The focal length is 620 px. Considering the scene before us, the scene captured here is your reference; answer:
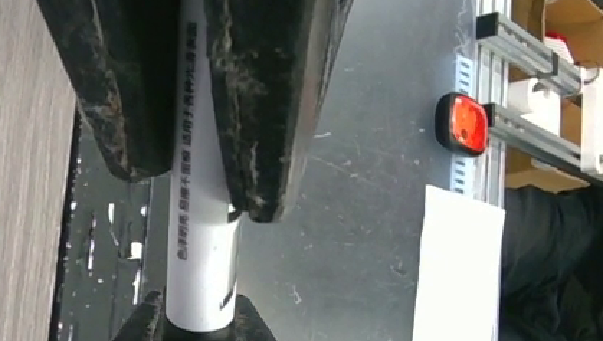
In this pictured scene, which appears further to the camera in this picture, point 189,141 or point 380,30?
point 380,30

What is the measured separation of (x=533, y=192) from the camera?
3.196 ft

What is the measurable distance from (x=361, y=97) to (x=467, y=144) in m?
0.16

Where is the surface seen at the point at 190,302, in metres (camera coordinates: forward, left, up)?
(0.083, 0.015, -0.018)

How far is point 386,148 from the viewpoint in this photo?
2.183 ft

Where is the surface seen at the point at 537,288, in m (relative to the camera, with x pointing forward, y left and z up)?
(0.985, -0.349, -0.180)

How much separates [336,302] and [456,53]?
14.06 inches

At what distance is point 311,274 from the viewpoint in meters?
0.57

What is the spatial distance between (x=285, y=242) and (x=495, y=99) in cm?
42.2

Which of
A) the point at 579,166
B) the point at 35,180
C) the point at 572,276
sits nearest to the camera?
the point at 35,180

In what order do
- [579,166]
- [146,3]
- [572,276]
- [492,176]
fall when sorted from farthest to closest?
[572,276], [579,166], [492,176], [146,3]

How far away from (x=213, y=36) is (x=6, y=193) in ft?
1.19

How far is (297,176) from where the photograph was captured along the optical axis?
0.249ft

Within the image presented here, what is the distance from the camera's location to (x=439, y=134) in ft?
2.40

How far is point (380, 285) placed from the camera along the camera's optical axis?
2.093ft

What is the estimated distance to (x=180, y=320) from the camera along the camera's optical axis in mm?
84

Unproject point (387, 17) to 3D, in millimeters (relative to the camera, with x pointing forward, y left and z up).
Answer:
(688, -86, 157)

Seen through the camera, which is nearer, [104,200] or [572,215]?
[104,200]

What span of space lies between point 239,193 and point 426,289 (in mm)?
648

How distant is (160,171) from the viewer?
3.16 inches

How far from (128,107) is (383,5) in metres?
0.64

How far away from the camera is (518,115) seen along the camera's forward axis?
83.7 cm

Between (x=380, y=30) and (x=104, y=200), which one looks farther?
(x=380, y=30)
